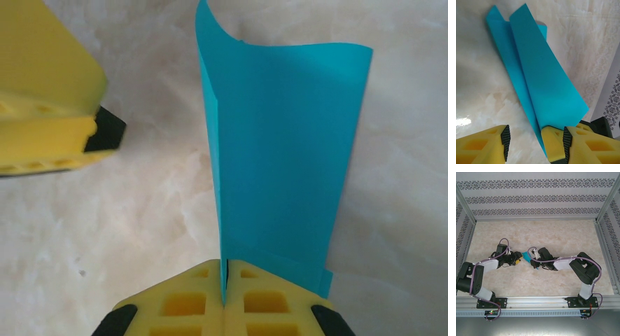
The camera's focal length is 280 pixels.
gripper-frame offset to the paper plane near (280,154) (metres) ... 0.025 to the right, 0.025 up and 0.047 forward
